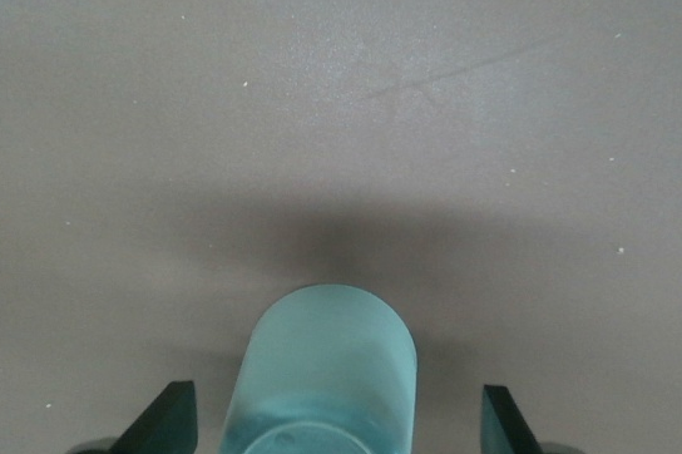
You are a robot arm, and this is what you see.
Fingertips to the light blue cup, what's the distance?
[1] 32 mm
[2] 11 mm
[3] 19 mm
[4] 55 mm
1
